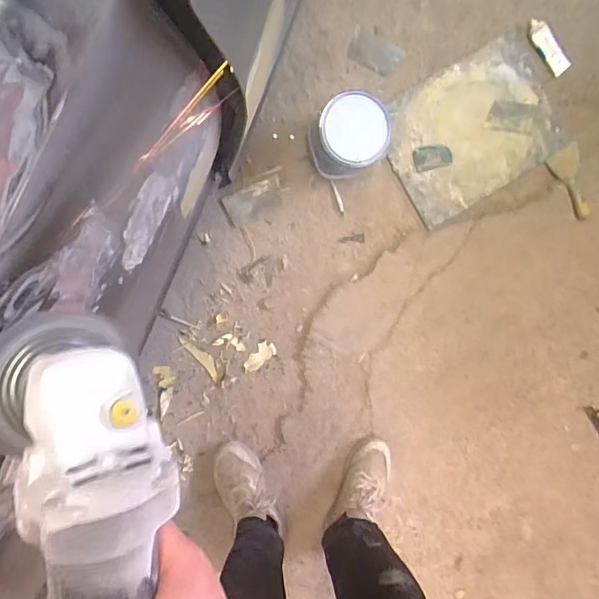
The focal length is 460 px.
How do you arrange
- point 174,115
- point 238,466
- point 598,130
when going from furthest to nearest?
point 598,130 > point 238,466 > point 174,115

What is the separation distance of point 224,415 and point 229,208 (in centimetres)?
50.8

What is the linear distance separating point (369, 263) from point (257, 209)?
30.7 centimetres

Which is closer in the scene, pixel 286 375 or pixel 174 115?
pixel 174 115

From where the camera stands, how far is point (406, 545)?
1.184m

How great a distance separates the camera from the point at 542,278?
119.6cm

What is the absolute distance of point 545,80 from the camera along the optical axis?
1.178 metres

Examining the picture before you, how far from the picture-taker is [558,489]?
1236 millimetres

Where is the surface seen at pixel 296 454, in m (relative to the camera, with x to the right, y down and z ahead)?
(-0.007, 0.390, 1.157)

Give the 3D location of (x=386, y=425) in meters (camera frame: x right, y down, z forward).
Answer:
(0.220, 0.319, 1.162)

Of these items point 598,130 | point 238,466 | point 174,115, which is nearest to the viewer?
point 174,115

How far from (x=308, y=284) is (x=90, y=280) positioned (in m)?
0.820

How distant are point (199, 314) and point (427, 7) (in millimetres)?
936

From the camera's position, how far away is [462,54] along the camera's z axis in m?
1.146

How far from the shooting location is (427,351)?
1.161 metres

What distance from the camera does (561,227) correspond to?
118.1 centimetres

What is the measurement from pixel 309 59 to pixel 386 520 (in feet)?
3.749

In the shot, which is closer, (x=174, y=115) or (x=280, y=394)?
(x=174, y=115)

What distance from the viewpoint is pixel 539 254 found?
3.912 ft

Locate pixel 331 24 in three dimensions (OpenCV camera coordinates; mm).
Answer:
(75, -648, 1082)

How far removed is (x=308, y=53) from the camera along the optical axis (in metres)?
1.086

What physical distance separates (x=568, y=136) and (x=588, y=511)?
0.992 m

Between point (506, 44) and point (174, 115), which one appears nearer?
point (174, 115)
